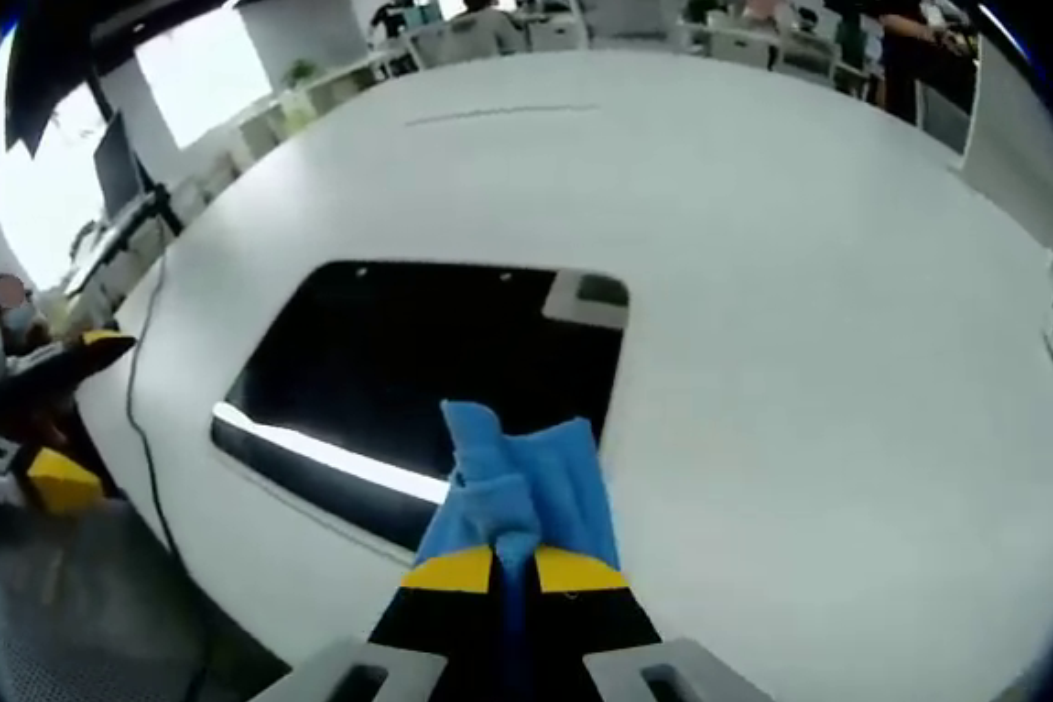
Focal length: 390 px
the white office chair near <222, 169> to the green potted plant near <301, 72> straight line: 153.7 centimeters
